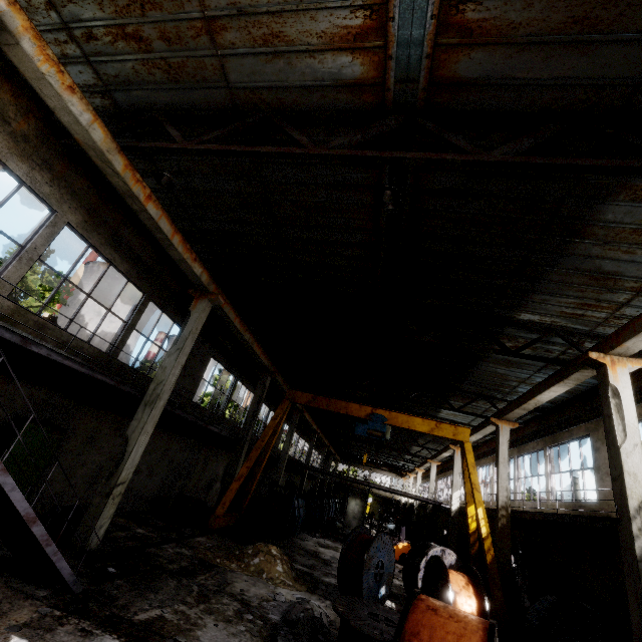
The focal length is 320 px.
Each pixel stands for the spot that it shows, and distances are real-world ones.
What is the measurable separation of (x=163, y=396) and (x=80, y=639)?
566cm

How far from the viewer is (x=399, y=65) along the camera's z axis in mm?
5723

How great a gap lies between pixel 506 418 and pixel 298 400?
10154 millimetres

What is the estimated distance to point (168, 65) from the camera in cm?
663

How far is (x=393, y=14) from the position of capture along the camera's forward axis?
5.14 meters

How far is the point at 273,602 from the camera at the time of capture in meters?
8.27

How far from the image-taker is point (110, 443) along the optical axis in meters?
11.9

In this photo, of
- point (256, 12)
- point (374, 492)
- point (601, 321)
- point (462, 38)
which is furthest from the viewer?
point (374, 492)

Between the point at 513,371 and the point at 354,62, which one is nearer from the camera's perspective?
the point at 354,62

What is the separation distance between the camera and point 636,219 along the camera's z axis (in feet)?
22.8

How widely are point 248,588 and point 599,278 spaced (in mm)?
12692

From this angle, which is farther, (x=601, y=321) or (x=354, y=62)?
(x=601, y=321)

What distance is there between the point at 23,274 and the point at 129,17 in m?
6.51

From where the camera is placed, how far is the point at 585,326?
10.5 m

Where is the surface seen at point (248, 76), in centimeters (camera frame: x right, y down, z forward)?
(-146, -492, 646)

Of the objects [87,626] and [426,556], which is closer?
[87,626]

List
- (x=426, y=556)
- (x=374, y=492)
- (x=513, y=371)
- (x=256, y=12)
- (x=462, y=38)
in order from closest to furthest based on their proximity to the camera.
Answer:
(x=462, y=38) < (x=256, y=12) < (x=426, y=556) < (x=513, y=371) < (x=374, y=492)

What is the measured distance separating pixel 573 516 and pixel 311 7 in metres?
14.2

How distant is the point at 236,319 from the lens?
1343cm

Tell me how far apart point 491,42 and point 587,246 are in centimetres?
539

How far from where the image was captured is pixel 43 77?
18.2 ft

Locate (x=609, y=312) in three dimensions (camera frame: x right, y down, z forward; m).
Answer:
(8.68, -0.26, 9.66)

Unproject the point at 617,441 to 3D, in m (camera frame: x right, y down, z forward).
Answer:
(7.01, 2.86, 7.59)
